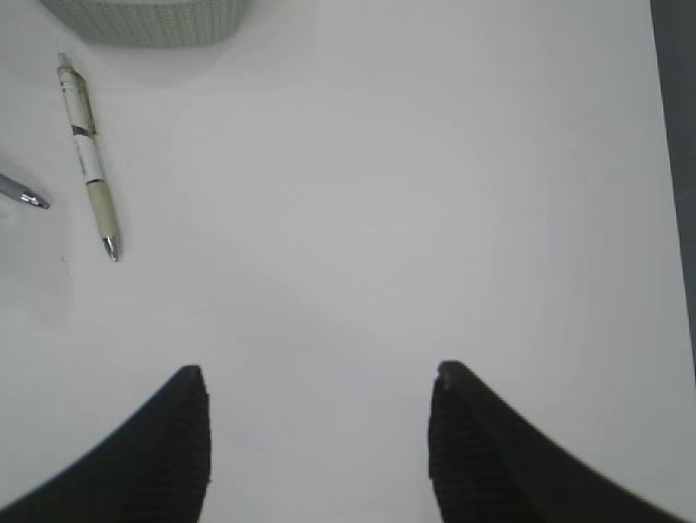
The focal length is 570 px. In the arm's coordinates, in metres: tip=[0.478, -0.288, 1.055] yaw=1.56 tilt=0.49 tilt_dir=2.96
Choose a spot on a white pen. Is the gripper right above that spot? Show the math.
White pen: pixel (72, 81)
Spot straight below the gripper: (273, 319)
Error right in the picture ≈ -0.137 m
Error up in the picture ≈ 0.164 m
Picture right, in the arm's axes = (cos(yaw), sin(yaw)) = (cos(1.56), sin(1.56)) = (0.011, 1.000)
Picture up, in the arm's axes = (-sin(yaw), cos(yaw)) = (-1.000, 0.011)
Move = error right × picture right + error up × picture up = -0.137 × (0.011, 1.000) + 0.164 × (-1.000, 0.011) = (-0.166, -0.135) m
Target = tip + move = (0.478, -0.288) + (-0.166, -0.135) = (0.312, -0.423) m
Distance to move = √((-0.166)² + (-0.135)²) = 0.214 m
Lined up (within 0.02 m)? 0.214 ≥ 0.02, so no
